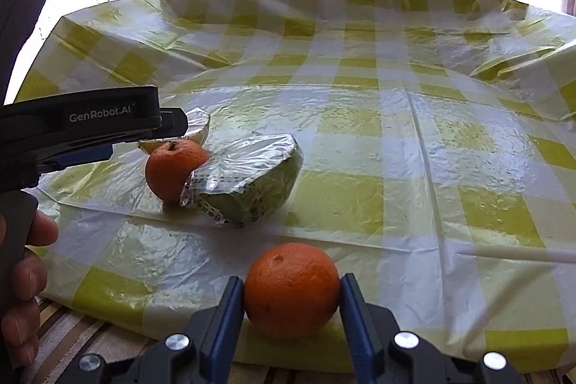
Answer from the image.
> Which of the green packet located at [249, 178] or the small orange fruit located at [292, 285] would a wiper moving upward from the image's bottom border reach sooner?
The small orange fruit.
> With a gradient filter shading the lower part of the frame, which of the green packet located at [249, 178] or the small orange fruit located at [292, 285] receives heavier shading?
The small orange fruit.
